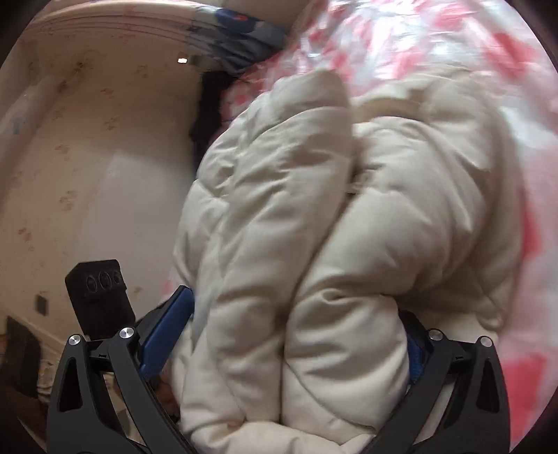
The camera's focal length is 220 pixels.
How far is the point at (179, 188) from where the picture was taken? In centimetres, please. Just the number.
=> 106.9
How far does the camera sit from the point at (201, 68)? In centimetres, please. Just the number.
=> 89.6
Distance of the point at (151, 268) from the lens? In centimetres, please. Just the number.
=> 89.5
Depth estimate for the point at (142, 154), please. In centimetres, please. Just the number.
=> 100.9
